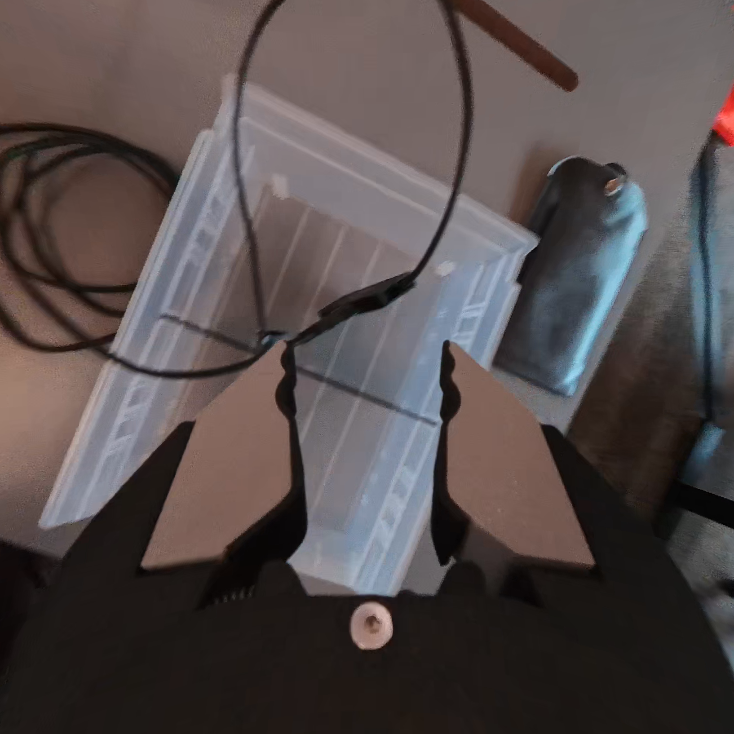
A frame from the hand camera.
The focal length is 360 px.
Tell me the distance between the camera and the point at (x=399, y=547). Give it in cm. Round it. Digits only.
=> 24
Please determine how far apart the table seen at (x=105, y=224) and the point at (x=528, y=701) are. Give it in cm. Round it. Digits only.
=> 37
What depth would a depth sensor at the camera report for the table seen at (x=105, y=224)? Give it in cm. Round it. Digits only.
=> 29
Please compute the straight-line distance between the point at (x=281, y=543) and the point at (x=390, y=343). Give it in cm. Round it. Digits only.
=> 27
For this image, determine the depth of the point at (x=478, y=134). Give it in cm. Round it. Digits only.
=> 34
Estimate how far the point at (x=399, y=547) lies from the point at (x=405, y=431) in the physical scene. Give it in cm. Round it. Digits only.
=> 9
